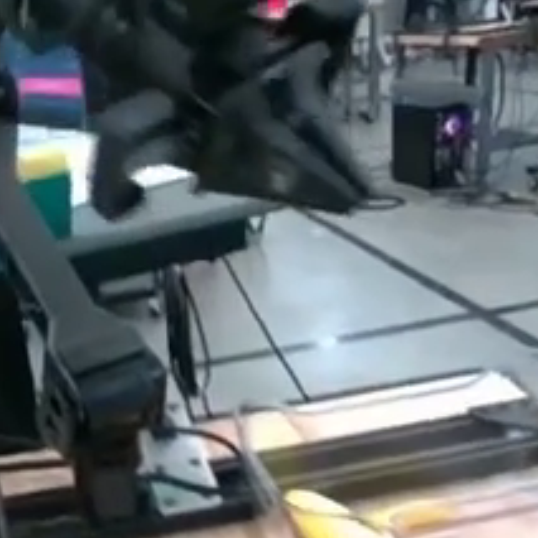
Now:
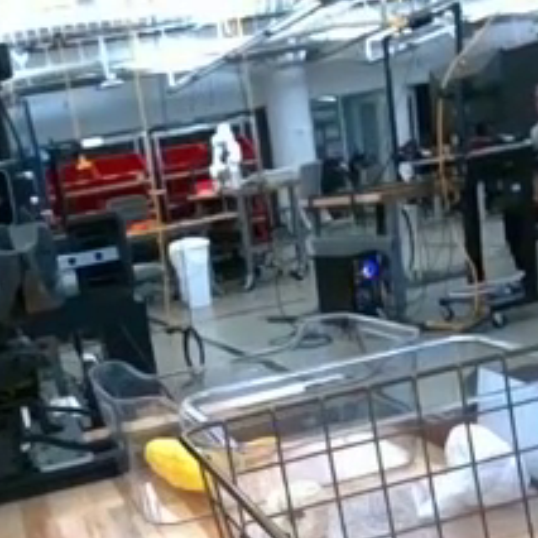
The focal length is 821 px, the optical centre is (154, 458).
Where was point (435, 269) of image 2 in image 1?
[525, 125]
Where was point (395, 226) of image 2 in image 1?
[488, 75]
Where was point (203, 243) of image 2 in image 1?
hidden
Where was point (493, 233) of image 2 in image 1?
out of view
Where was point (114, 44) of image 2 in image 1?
out of view
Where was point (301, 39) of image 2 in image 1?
out of view
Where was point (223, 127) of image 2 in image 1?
out of view
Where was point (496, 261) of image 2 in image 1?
out of view
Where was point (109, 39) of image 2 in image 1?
out of view
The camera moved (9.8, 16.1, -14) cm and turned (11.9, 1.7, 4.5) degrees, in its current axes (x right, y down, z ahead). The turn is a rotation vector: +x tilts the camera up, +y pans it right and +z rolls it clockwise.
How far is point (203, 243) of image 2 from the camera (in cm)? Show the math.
In image 1: hidden, so can't triangulate
Depth by eye ≈ 512.5 cm
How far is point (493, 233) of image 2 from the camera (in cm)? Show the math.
In image 1: out of view, so can't triangulate
Depth by eye ≈ 523.5 cm
